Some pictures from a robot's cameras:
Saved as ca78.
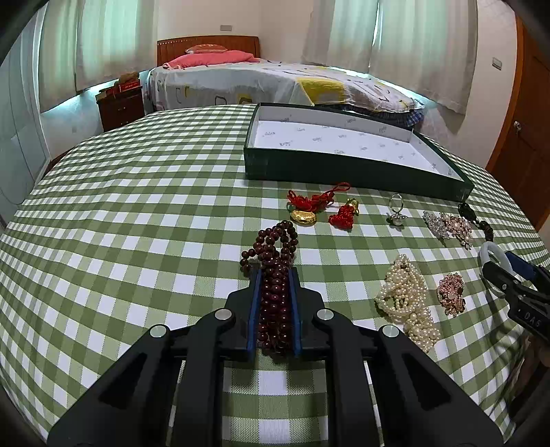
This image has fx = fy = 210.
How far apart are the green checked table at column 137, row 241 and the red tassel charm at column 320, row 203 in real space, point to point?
Approximately 16.0 cm

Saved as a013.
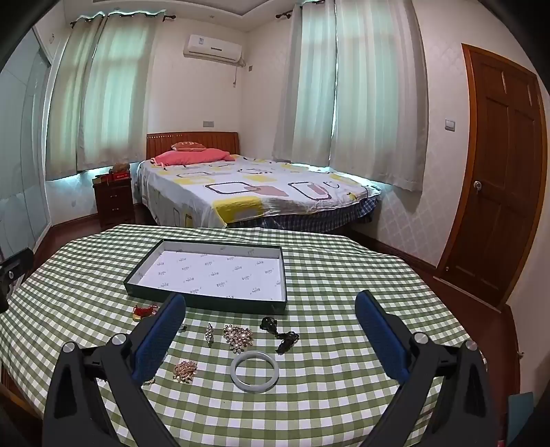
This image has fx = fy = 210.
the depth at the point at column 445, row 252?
Approximately 123.2 cm

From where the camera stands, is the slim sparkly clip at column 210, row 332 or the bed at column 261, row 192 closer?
The slim sparkly clip

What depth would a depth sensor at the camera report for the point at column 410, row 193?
Approximately 139.9 cm

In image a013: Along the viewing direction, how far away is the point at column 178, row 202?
Approximately 98.7 cm

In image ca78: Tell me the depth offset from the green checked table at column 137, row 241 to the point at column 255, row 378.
Approximately -5.8 cm

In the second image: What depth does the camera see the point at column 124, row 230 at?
Approximately 65.1 cm

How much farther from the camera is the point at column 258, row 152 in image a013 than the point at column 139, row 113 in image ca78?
118.3 cm

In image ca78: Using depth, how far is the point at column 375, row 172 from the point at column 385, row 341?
Approximately 19.0 cm

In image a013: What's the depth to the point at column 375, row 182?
Approximately 161.1 cm

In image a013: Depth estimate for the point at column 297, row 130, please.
Approximately 198.3 cm

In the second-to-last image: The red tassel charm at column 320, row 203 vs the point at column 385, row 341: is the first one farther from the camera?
Yes

